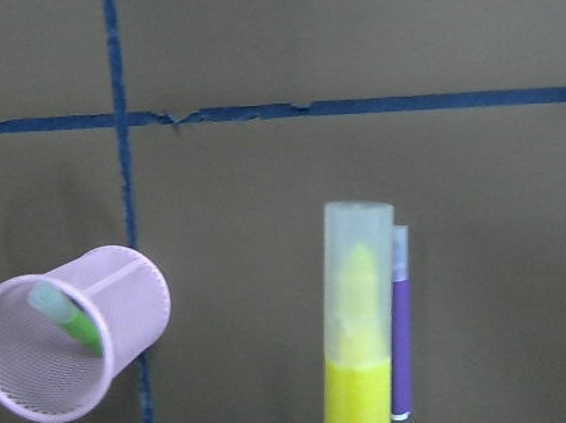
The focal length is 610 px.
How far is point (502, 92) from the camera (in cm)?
39.1
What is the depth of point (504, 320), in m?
0.41
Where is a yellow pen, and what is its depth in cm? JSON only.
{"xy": [358, 227], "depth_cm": 13.8}
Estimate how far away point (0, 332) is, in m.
0.38
